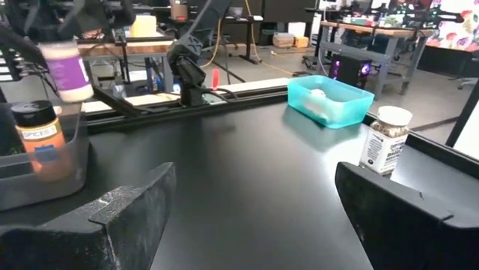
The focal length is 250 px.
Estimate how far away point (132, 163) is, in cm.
41.0
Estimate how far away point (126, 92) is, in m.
2.465
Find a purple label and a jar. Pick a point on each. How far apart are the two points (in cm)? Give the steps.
Purple label: at (67, 67), depth ~ 35.3 cm
Jar: at (388, 132), depth ~ 36.4 cm
Offset in the image plane ~ 48.3 cm
Depth offset = 36.4 - 35.3 = 1.1 cm
Total distance = sqrt(offset in the image plane**2 + depth offset**2) = sqrt(48.3**2 + 1.1**2) = 48.3 cm
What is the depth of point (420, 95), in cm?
318.8
